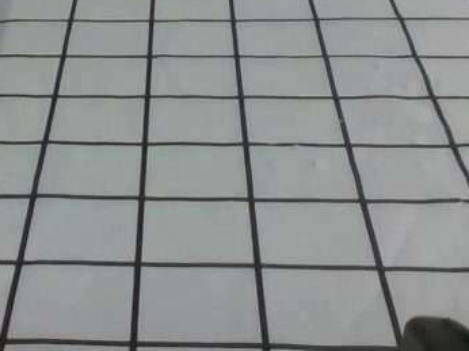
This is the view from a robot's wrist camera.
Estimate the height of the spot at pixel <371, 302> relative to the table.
0.000 meters.

